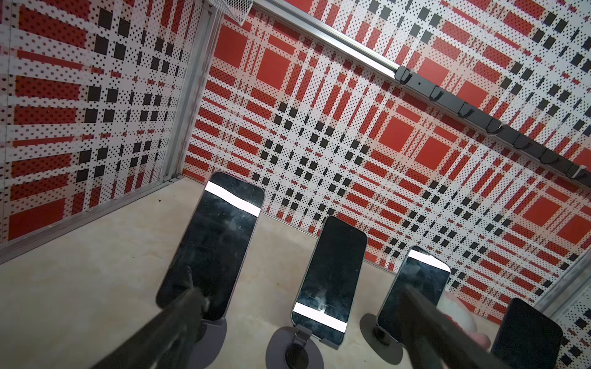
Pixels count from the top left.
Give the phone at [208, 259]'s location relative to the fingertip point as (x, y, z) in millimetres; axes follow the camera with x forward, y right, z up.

(139, -102, -30)

